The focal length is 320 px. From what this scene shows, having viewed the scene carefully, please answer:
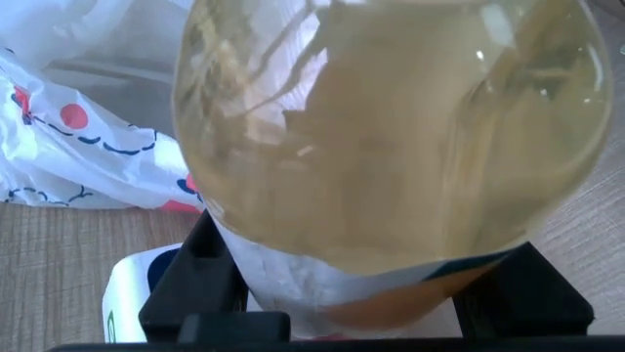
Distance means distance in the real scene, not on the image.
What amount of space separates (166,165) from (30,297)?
0.094m

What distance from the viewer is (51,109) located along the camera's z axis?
0.561ft

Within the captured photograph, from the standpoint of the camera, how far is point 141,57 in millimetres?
301

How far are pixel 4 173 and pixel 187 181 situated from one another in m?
0.100

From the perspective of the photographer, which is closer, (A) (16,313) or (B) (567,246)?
(A) (16,313)

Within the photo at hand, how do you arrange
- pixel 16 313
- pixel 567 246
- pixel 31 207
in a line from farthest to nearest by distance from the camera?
1. pixel 567 246
2. pixel 31 207
3. pixel 16 313

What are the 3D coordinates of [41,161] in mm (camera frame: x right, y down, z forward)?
(-146, -6, 170)

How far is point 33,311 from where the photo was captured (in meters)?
0.159

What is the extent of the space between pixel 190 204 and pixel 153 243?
44 mm

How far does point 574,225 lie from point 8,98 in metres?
0.443

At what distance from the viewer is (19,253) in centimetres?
17.1

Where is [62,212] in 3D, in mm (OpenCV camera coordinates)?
(-155, 24, 194)

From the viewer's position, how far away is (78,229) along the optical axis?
0.193 meters

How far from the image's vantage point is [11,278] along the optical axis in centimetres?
16.3

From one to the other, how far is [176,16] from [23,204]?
0.212m

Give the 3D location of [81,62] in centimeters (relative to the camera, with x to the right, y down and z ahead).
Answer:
(-18.9, -9.1, 25.8)

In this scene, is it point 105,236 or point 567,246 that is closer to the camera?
point 105,236

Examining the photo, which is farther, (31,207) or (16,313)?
(31,207)

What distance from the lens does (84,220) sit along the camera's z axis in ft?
0.647

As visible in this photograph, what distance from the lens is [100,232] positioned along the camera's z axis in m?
0.197

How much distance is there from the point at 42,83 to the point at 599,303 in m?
0.451

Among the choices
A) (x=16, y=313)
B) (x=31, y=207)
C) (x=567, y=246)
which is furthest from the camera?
(x=567, y=246)

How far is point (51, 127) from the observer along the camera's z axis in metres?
0.171
